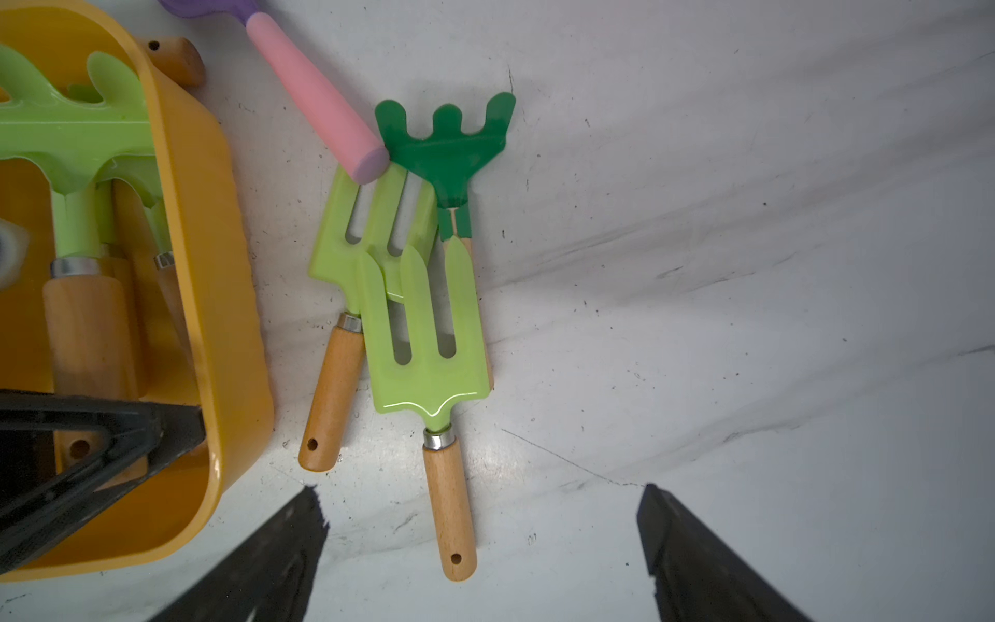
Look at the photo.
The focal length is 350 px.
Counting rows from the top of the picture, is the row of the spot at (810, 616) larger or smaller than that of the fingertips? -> The row number is larger for the spot at (810, 616).
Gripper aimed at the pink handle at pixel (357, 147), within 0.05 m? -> no
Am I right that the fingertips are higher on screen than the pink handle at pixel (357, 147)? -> No.
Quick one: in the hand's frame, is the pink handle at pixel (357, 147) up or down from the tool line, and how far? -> The up/down offset of the pink handle at pixel (357, 147) from the tool axis, in the gripper's frame, is 7.7 cm up.
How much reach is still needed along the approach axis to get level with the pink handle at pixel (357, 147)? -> Along where the gripper points, the separation between its tips and the pink handle at pixel (357, 147) is 14.6 cm.
